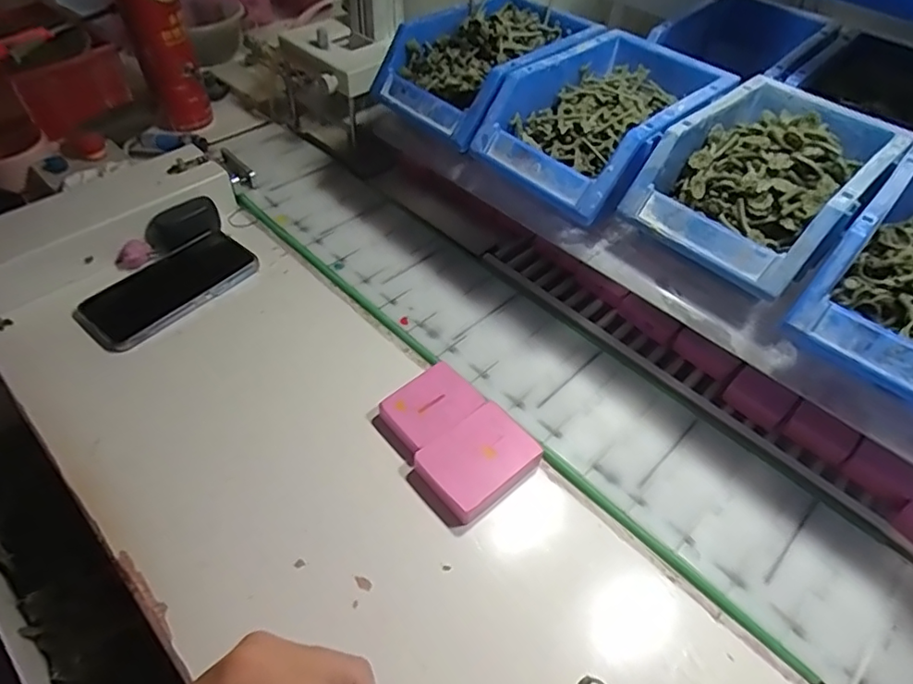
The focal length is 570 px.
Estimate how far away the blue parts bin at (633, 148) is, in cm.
45.0
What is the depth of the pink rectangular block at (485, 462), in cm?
40.8
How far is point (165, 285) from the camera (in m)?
0.514
